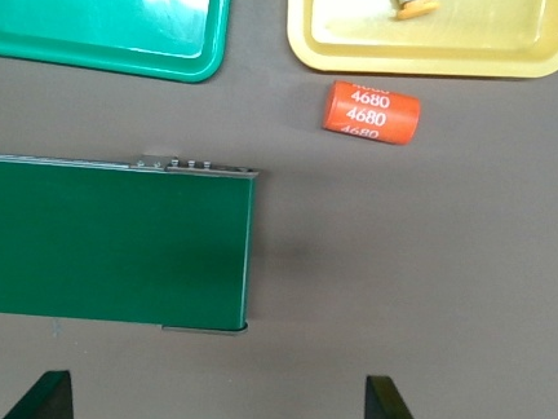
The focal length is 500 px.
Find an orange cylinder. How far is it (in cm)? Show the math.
Position in the image: (358, 111)
Opposite edges: (326, 103), (417, 123)
Span in pixels = √((417 − 326)² + (123 − 103)²) = 93 px
Physical span ≈ 8.6 cm
Distance = focal length × physical span ÷ span in pixels = 500 × 8.6 ÷ 93 = 46.2 cm
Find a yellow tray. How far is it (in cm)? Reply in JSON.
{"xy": [506, 21], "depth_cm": 47.1}
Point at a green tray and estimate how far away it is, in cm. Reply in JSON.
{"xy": [91, 18], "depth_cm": 47.7}
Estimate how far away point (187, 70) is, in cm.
46.7
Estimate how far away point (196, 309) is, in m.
0.480
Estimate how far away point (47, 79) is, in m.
0.492
